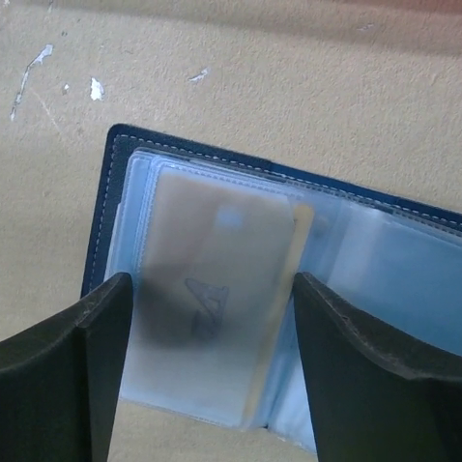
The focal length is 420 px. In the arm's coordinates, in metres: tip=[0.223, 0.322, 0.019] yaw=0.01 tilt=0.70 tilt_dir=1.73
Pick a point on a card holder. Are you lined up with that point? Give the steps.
Card holder: pixel (216, 221)
Going straight down, the gripper lands at: (214, 278)
Offset right in the image ≈ 0.001 m
Offset up in the image ≈ 0.021 m
Image right, in the arm's axes = (cos(yaw), sin(yaw)) = (cos(0.01), sin(0.01)) = (1.000, 0.010)
Image up, in the arm's axes = (-sin(yaw), cos(yaw)) = (-0.010, 1.000)
Move = offset right · image right + offset up · image up = 0.001 · (1.000, 0.010) + 0.021 · (-0.010, 1.000) = (0.001, 0.021) m
Goal = tip + move = (0.223, 0.322) + (0.001, 0.021) = (0.224, 0.343) m
Distance to move = √(0.001² + 0.021²) = 0.021 m
Lined up (within 0.02 m)? 0.021 ≥ 0.02, so no
